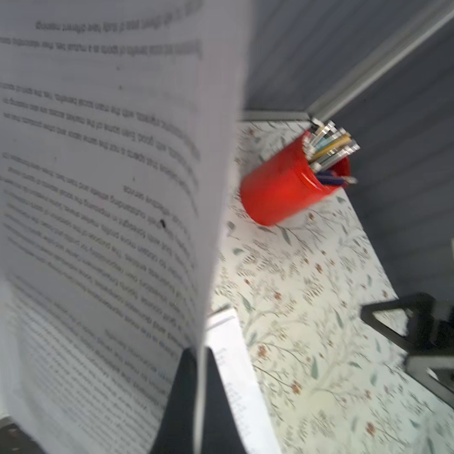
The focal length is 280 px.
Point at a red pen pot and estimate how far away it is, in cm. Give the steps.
Pixel: (280, 187)
Edge pixels: (270, 158), (299, 211)
Size in pixels = sqrt((299 - 270)^2 + (211 - 158)^2) = 60 px
True size ≈ 9.3 cm
Distance = focal length * true size / size in pixels = 280 * 9.3 / 60 = 43.4 cm
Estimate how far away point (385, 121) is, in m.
0.66
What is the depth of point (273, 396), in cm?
40.5
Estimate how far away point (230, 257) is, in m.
0.46
